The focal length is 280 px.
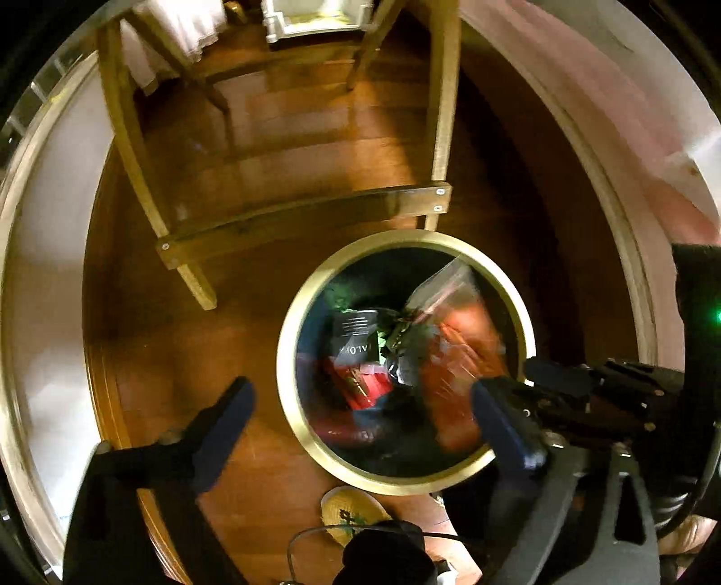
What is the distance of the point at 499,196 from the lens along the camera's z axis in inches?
20.28

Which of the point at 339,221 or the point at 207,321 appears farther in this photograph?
the point at 207,321

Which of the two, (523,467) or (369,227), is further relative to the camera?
(369,227)

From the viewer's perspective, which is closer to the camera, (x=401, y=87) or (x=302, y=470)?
(x=302, y=470)

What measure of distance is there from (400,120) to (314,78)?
0.27 metres

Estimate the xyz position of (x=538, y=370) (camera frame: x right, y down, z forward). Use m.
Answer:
(0.119, 0.045, 0.154)

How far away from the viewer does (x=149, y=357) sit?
39.3cm

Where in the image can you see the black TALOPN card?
(354,344)

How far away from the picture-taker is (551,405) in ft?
0.36

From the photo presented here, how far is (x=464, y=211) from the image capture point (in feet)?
1.63

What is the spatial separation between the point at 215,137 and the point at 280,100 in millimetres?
178

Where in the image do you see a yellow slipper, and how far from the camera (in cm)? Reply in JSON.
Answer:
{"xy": [352, 511], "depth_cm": 38.0}

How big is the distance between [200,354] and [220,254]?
0.20 meters

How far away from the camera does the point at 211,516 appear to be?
0.36 m

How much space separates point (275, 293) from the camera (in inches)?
17.30

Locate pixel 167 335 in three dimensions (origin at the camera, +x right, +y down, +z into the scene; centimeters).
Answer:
(-34.0, 5.7, 40.4)

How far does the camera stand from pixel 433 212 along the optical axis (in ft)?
1.15

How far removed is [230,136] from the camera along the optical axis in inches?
18.94

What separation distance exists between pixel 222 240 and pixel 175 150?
412mm
